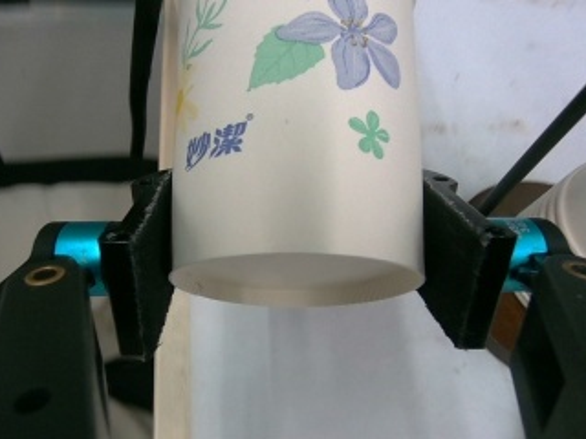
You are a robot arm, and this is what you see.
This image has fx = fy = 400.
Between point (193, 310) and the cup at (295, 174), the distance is 14.1 centimeters.
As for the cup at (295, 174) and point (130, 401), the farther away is point (130, 401).
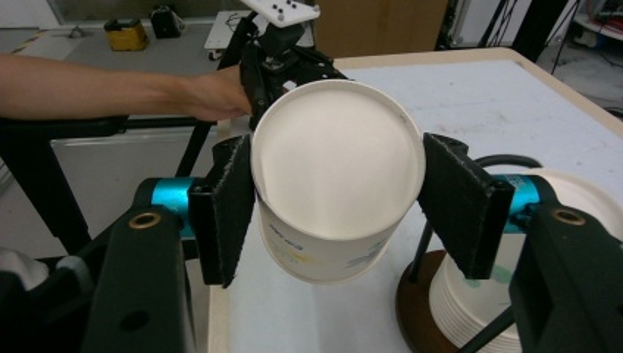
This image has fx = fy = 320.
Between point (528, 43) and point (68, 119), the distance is 149.4 centimeters.
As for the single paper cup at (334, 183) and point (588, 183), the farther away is point (588, 183).
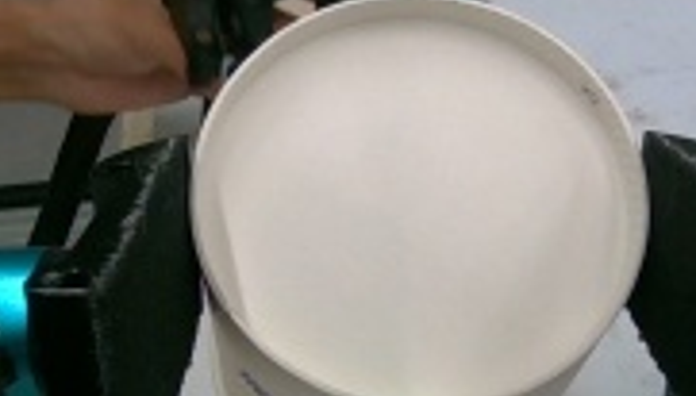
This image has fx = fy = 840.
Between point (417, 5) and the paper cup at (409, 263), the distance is 3.6 centimeters.
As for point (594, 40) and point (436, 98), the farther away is point (594, 40).
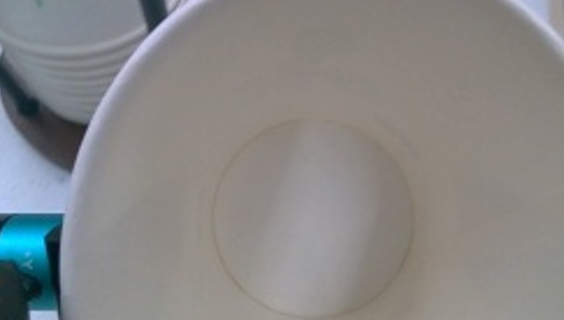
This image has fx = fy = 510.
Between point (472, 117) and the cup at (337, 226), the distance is 4.6 centimeters.
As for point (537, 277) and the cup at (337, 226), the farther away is the cup at (337, 226).
